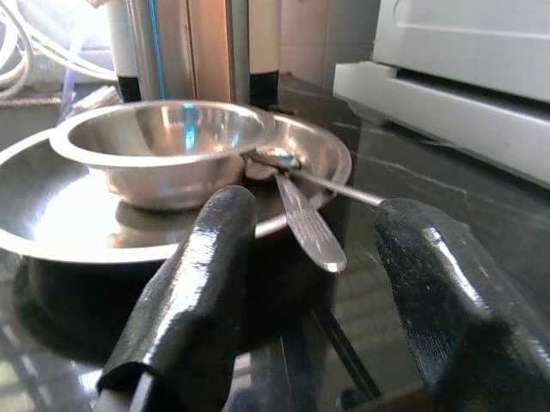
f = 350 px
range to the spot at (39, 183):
7.9 in
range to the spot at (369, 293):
6.0 in
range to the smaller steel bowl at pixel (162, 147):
9.2 in
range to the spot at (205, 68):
13.3 in
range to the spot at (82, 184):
8.3 in
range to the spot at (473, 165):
11.1 in
